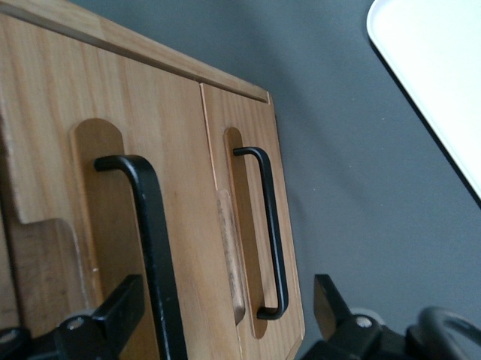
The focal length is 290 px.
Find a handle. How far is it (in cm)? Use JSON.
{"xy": [137, 169], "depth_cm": 13.0}
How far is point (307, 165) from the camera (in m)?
0.386
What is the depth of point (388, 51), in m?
0.322
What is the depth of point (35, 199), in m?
0.117
